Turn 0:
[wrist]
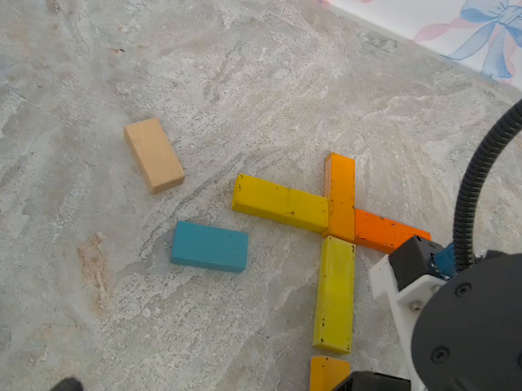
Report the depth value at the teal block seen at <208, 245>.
29.3 cm from the camera.
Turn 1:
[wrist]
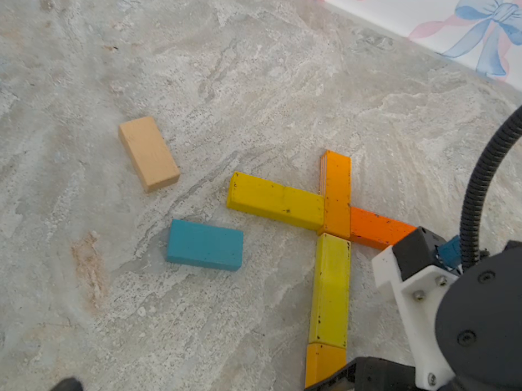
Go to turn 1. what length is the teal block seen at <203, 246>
It measures roughly 5.8 cm.
